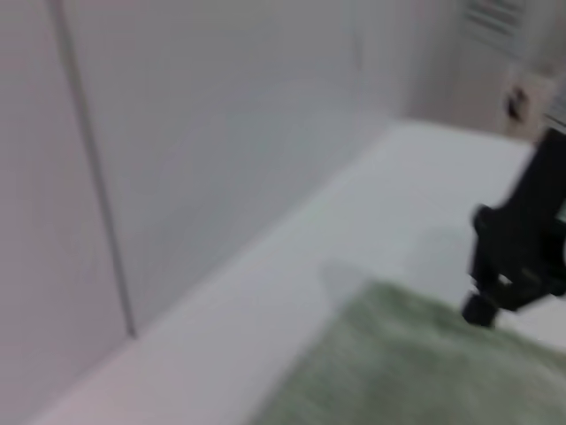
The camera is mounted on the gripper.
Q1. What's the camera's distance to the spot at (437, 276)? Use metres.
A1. 0.51

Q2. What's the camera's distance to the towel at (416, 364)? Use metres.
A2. 0.41

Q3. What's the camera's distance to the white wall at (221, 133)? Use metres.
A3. 0.47

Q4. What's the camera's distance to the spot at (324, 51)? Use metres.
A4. 0.57

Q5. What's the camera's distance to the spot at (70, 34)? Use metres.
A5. 0.32

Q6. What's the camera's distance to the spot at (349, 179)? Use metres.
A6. 0.68

